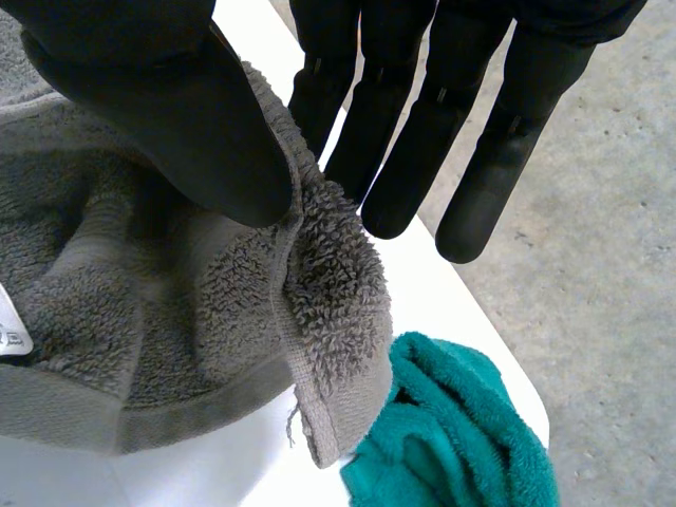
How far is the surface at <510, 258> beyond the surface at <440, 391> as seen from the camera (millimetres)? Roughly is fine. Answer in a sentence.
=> The depth of the surface at <510, 258> exceeds that of the surface at <440, 391> by 336 mm.
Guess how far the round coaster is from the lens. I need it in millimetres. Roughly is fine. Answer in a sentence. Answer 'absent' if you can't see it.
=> absent
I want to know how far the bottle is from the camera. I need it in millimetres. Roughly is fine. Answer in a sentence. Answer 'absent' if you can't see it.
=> absent
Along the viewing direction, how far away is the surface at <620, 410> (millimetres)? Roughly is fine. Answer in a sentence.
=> The scene depth at the surface at <620, 410> is 564 mm.
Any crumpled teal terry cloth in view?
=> Yep.
